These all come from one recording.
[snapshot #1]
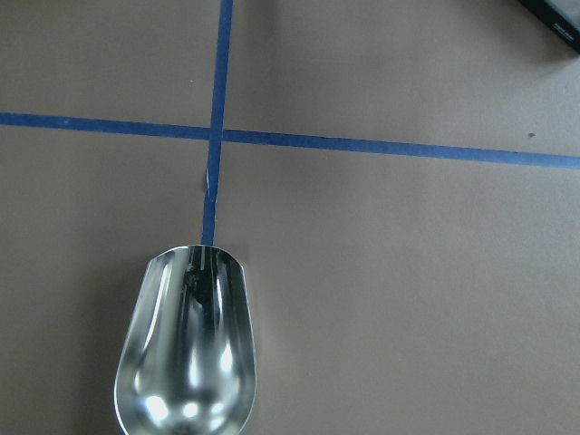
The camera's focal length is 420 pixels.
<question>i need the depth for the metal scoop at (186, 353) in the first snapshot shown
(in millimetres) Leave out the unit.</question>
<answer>305</answer>
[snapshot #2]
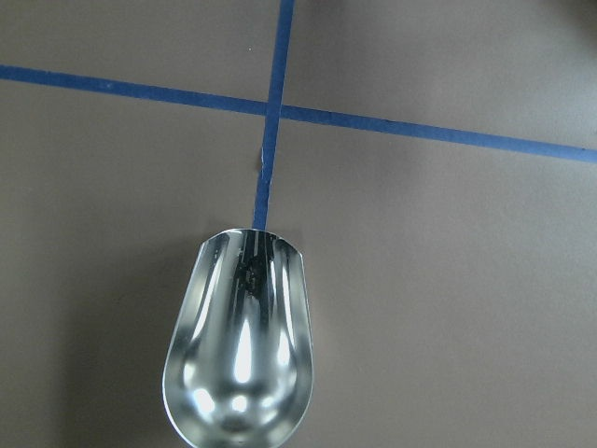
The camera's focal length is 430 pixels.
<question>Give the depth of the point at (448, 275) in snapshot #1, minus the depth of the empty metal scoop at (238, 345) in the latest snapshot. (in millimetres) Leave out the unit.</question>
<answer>48</answer>
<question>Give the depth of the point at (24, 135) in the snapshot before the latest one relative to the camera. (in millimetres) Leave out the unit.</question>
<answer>332</answer>
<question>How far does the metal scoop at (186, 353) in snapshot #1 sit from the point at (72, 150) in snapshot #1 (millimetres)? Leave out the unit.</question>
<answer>183</answer>
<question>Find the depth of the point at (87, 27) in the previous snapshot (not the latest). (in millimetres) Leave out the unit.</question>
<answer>337</answer>
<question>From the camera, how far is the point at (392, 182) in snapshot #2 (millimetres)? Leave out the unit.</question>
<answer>329</answer>
